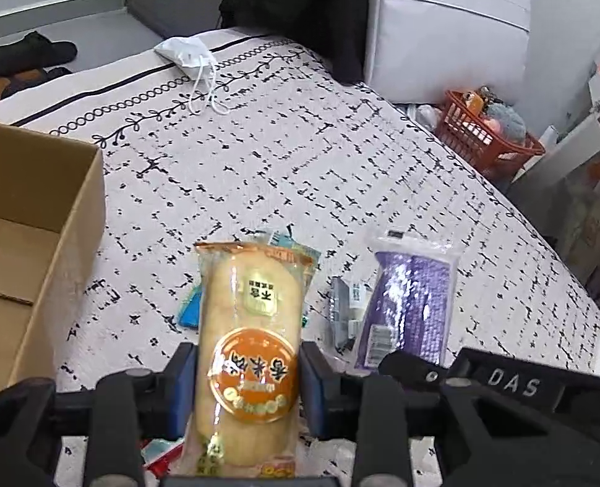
**Point (264,322) to point (96,233), how far?
(1) 20.6 centimeters
(2) 12.9 centimeters**
(1)

**How far into the scene is point (320,190), counting from the camera?
(1) 28.0 centimeters
(2) 47.7 centimeters**
(2)

**Estimate the camera's range to point (310,318).
(1) 19.1 centimeters
(2) 37.8 centimeters**
(2)

**What depth does the camera see point (96,233) at?
(1) 13.9 centimeters
(2) 29.8 centimeters
(3) 6.5 centimeters
(4) 3.0 centimeters**
(2)

**How far from point (558,63) is point (564,187)?
(1) 26.9 centimeters
(2) 54.0 centimeters**
(1)

